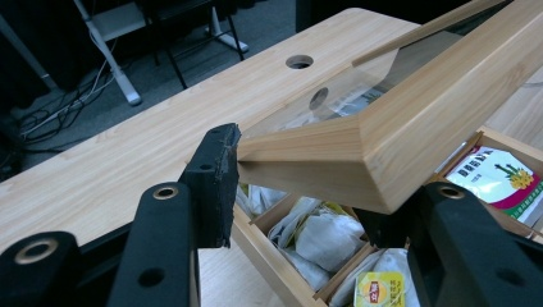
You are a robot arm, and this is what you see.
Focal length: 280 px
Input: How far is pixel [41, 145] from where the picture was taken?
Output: About 148.1 cm.
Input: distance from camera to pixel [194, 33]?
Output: About 220.7 cm.
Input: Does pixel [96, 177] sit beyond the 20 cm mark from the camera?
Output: Yes.
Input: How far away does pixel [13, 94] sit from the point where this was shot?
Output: About 167.1 cm.
